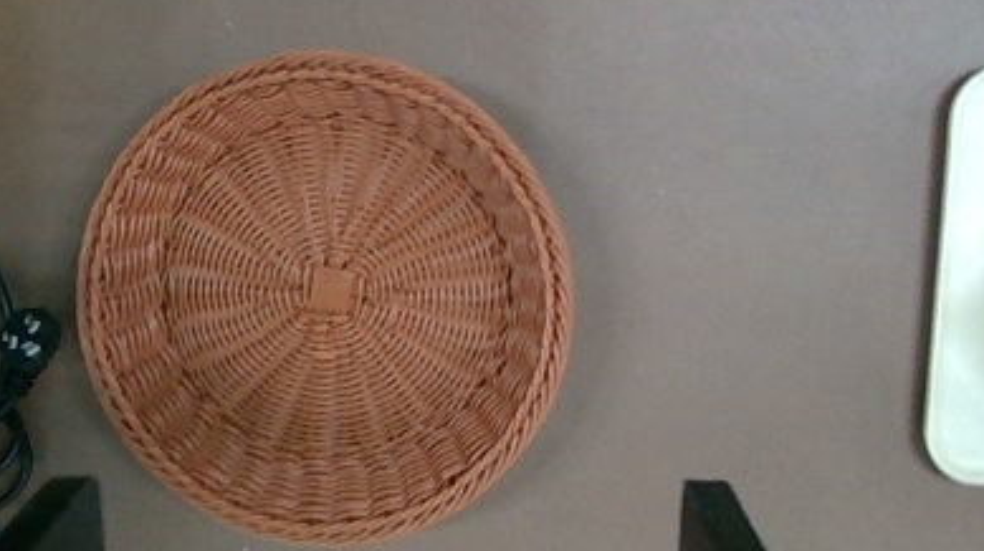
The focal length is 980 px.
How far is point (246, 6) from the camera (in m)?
0.618
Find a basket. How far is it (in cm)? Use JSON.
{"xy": [327, 266], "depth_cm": 61.0}
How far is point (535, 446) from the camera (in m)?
0.633
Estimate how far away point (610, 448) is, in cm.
63.2
